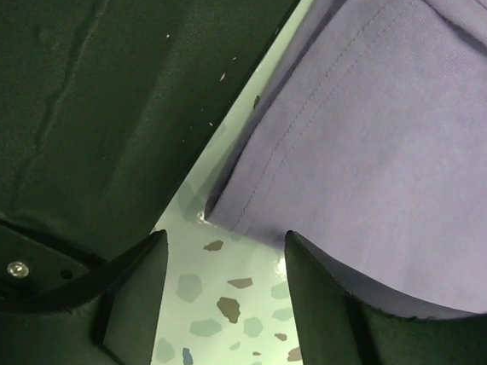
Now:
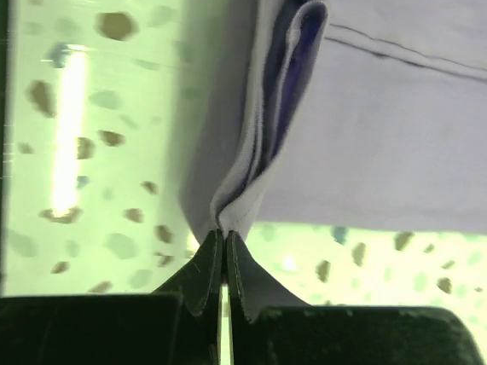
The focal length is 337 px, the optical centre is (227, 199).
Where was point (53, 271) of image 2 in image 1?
[208, 248]
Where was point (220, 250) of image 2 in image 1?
on the gripper
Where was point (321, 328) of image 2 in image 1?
on the gripper
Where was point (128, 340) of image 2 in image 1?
on the gripper
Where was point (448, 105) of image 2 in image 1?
out of view
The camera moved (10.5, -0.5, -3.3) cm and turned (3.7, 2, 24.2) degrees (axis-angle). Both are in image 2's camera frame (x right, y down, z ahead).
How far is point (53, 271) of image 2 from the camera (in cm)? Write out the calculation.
Same point in image 1: (208, 248)
Lens distortion: small
With the camera's turn undone = (208, 248) rotated by (-3.7, -2, -24.2) degrees = (223, 276)
Parallax in x = 223 − 53 = 170 px
Pixels from centre = 223 − 227 = -4 px
Depth = (focal length × move right − pixels from centre × move ahead) / parallax = (337 × 10.5 − (-4) × (-3.3)) / 170 = (3538.5 − 13.2) / 170 = 3525.3 / 170 = 20.7 cm
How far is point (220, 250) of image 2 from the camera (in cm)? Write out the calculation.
Same point in image 1: it moves with the camera, so can't triangulate
Depth by eye ≈ 11.9 cm
